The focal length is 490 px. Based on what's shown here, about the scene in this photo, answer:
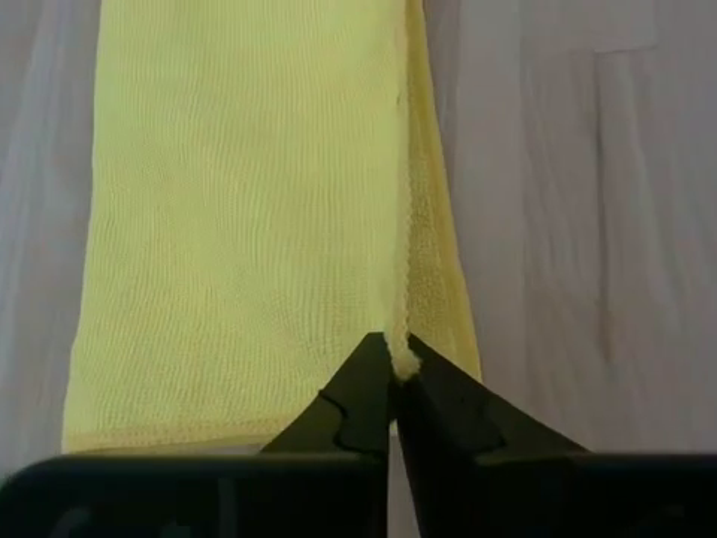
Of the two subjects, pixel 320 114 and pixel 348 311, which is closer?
pixel 348 311

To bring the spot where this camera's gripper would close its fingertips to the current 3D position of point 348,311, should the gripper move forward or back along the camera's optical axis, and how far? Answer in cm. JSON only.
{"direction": "forward", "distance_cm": 5.4}

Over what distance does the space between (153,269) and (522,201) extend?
0.14 metres

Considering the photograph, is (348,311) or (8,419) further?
(8,419)

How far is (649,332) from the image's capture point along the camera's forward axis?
0.15 m

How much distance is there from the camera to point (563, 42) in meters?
0.18

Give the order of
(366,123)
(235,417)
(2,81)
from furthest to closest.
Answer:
(2,81) → (366,123) → (235,417)

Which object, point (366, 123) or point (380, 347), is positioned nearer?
point (380, 347)

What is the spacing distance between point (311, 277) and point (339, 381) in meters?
0.09

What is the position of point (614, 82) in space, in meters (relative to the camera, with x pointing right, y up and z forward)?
(0.092, 0.067, 0.175)

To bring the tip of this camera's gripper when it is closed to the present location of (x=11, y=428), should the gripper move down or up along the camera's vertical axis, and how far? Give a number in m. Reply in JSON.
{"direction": "down", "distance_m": 0.044}

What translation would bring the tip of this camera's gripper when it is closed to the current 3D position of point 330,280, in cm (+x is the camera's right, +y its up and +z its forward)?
(-1.7, 1.6, 5.8)

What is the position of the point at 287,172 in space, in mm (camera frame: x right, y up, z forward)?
(-27, 36, 183)

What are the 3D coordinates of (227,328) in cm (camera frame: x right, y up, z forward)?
(-4.6, -2.1, 17.0)

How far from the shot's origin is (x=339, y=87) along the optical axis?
189mm

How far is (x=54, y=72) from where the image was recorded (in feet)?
0.76

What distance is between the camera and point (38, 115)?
228 millimetres

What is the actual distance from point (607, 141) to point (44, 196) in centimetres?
23.5

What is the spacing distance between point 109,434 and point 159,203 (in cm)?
8.8

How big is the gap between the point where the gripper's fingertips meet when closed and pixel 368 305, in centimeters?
5.5

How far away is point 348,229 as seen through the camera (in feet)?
0.57

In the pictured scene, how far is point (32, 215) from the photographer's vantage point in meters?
0.21

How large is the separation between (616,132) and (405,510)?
14.7 centimetres

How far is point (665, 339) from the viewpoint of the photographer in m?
0.15

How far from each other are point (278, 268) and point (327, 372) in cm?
4.1

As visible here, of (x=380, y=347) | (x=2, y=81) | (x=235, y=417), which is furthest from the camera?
(x=2, y=81)

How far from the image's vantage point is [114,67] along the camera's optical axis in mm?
215
